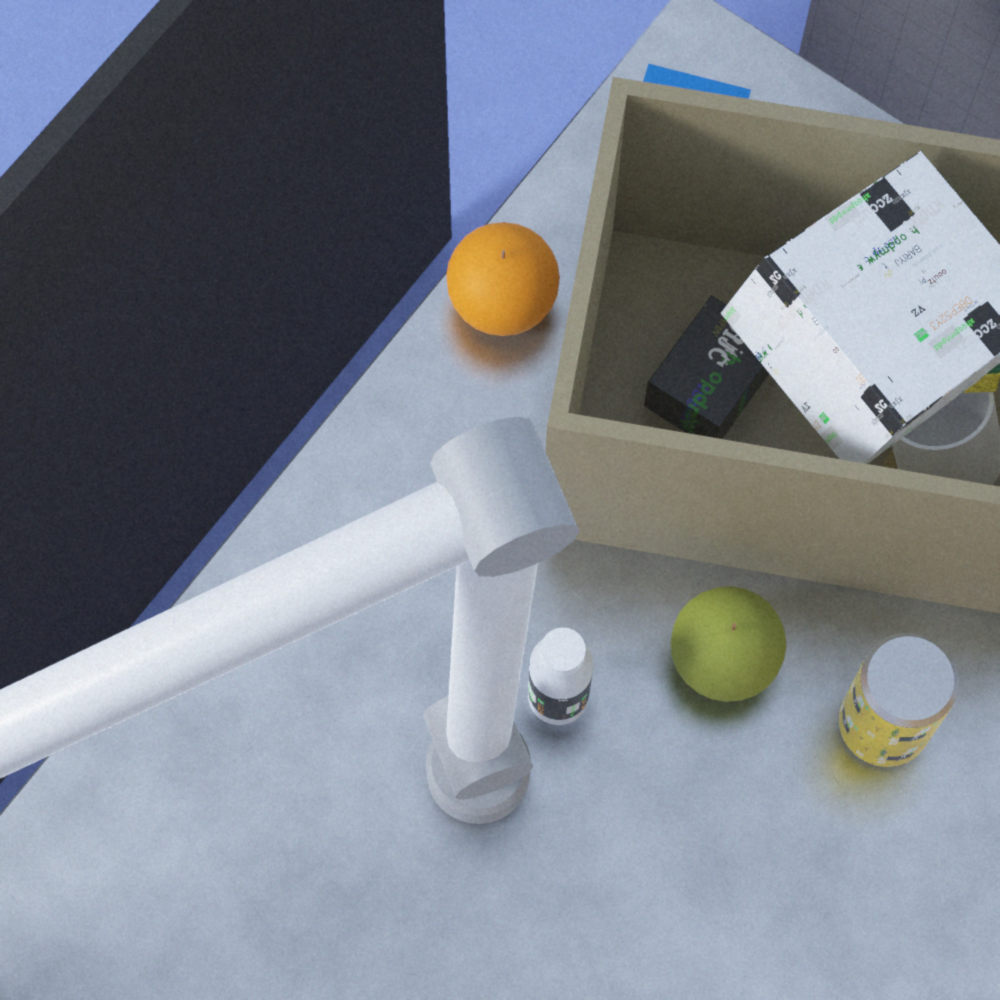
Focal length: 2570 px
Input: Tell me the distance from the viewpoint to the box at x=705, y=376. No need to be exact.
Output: Roughly 1.9 metres from the viewpoint.
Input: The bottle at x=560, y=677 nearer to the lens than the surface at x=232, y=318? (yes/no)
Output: Yes.
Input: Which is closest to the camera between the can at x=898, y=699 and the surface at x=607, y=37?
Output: The can at x=898, y=699 is the nearer one.
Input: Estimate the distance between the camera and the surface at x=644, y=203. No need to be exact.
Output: About 1.9 metres from the camera.
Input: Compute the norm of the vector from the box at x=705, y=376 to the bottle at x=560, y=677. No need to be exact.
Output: Estimated: 0.3 metres.
